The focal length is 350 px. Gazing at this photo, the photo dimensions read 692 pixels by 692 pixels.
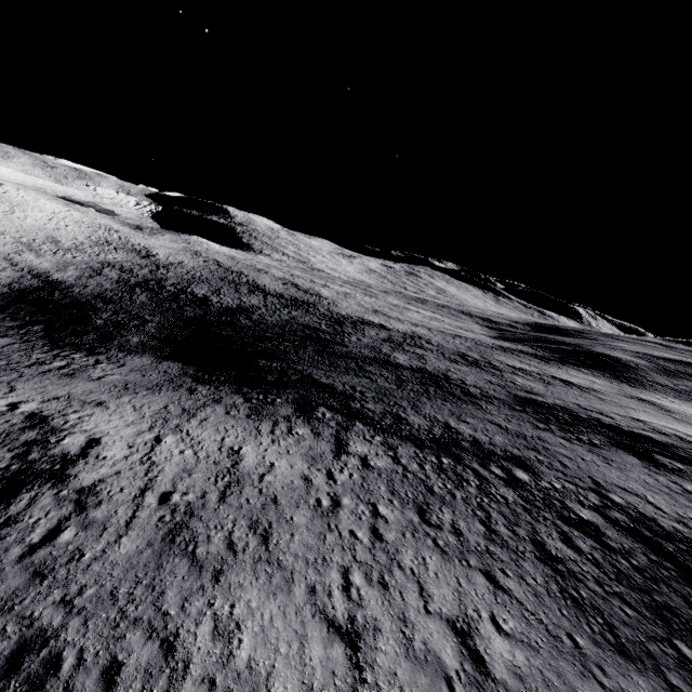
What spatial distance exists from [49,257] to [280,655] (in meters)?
83.7

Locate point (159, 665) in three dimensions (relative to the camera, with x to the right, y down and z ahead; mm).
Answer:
(-3988, 6832, 7398)

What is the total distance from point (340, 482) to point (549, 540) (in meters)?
8.95

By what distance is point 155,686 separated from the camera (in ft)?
23.0

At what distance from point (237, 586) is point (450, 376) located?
34.3 metres

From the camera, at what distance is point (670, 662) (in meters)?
9.59

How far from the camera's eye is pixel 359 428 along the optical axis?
22.8 meters

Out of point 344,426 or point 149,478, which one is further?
point 344,426

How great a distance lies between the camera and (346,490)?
50.6ft

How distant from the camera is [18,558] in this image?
31.0 feet

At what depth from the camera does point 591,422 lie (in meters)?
30.4

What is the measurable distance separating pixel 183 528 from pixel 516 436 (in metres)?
22.4

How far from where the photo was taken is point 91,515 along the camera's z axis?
11555 mm

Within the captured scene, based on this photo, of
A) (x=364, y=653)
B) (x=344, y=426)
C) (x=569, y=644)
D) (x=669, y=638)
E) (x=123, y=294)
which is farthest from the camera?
(x=123, y=294)

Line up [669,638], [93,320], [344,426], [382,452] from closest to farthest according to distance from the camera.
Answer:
[669,638], [382,452], [344,426], [93,320]

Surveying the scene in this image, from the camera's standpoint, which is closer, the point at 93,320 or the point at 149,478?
the point at 149,478

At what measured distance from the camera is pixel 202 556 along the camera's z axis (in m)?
10.5

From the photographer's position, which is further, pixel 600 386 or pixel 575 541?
pixel 600 386

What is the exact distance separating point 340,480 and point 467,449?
9.84 m

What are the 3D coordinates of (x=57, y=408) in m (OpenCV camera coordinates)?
(-17.20, 3.71, 20.66)

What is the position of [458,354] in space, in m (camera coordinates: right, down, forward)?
(17.93, 1.29, 54.91)

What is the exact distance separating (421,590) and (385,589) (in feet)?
3.75

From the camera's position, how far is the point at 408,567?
11.5 metres
